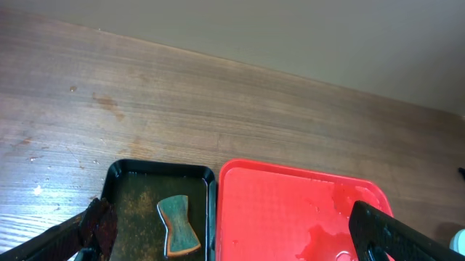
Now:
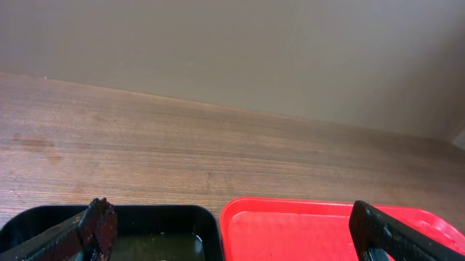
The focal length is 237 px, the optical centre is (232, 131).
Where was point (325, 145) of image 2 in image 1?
[323, 113]
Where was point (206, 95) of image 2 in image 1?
[230, 53]
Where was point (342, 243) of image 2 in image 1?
[296, 196]
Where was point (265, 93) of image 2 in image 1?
[283, 57]
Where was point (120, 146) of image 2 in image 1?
[160, 107]
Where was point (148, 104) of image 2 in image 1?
[180, 62]
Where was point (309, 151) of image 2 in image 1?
[306, 119]
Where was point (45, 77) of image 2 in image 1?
[99, 30]
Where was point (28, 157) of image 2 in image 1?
[104, 114]
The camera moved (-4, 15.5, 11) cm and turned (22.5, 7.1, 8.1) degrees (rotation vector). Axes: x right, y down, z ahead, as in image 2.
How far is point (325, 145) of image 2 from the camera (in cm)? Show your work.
In image 1: (323, 113)
Lens distortion: small
Corrected for the turn = (323, 113) rotated by (-22.5, -7.1, -8.1) degrees = (296, 196)
Disparity in y = 196 - 145 = 51 px
Pixels from centre = 196 - 131 = 65 px
Depth = (focal length * move down - pixels from centre * move ahead) / disparity = (237 * 15.5 - 65 * 11) / 51 = (3673.5 - 715) / 51 = 2958.5 / 51 = 58.0 cm
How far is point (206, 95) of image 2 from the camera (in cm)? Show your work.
In image 1: (230, 53)
Lens distortion: small
Corrected for the turn = (230, 53) rotated by (-22.5, -7.1, -8.1) degrees = (197, 151)
Disparity in y = 151 - 95 = 56 px
Pixels from centre = 151 - 131 = 20 px
Depth = (focal length * move down - pixels from centre * move ahead) / disparity = (237 * 15.5 - 20 * 11) / 56 = (3673.5 - 220) / 56 = 3453.5 / 56 = 61.7 cm
